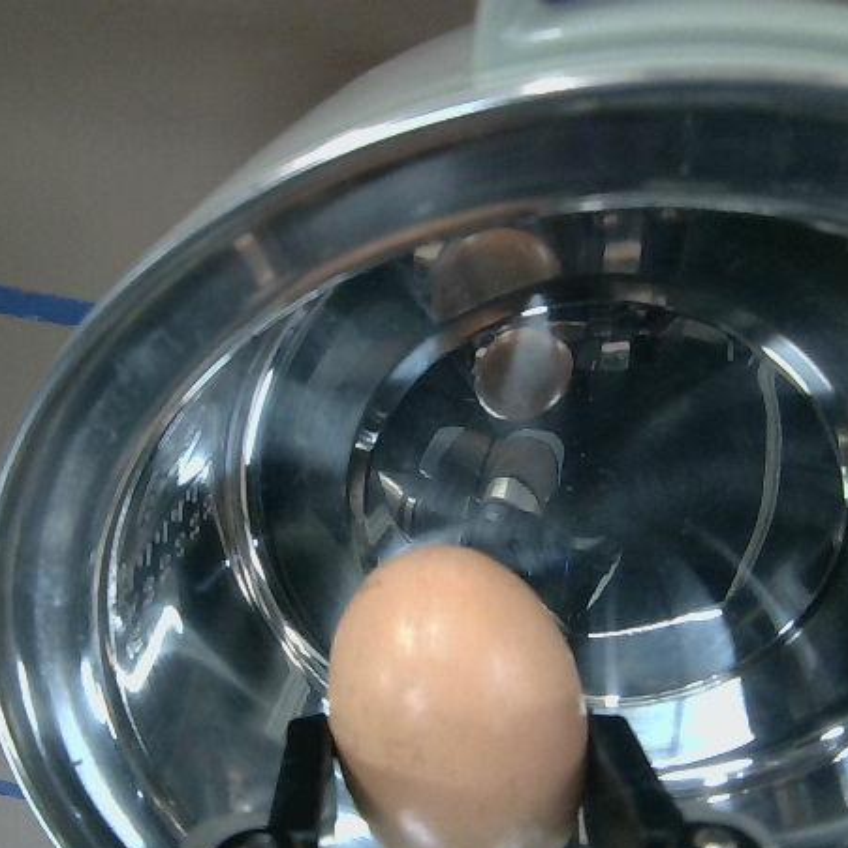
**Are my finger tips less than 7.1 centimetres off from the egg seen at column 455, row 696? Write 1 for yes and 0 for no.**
1

